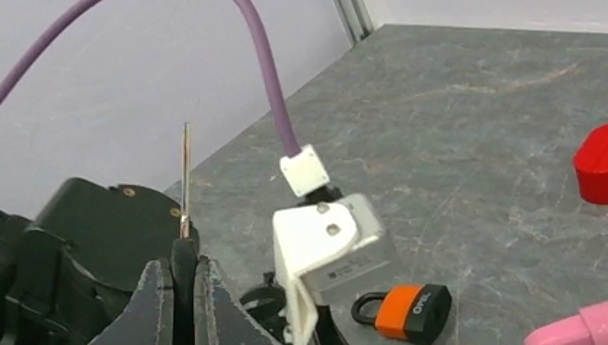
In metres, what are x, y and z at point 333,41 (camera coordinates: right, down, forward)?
(0.041, -0.205, 1.019)

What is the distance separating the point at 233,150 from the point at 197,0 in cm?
21.7

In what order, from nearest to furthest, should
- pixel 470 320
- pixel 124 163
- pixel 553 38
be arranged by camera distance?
pixel 470 320, pixel 553 38, pixel 124 163

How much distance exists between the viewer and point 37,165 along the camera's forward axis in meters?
0.79

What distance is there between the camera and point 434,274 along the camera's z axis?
520mm

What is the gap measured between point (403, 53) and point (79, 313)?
27.44 inches

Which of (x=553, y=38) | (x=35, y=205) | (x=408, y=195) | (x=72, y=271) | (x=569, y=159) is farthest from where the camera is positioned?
(x=35, y=205)

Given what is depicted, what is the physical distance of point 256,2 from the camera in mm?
926

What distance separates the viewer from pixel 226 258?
0.65m

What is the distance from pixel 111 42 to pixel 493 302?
1.899 ft

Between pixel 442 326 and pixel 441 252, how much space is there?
0.08 m

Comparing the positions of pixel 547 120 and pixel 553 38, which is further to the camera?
pixel 553 38

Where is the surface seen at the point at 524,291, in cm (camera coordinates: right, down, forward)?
(15.3, 8.5, 47.5)

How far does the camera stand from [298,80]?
1.00 m

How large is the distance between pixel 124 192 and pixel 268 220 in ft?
1.38

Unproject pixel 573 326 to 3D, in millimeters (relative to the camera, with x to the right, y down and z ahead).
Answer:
(158, 93, 404)

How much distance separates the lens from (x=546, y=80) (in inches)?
26.97

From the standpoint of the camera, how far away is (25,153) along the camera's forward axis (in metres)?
0.78

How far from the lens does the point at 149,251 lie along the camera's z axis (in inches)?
9.53

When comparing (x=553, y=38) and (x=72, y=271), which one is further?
(x=553, y=38)

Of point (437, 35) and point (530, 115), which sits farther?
point (437, 35)

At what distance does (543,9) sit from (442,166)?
0.847ft

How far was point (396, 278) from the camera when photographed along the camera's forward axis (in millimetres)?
530
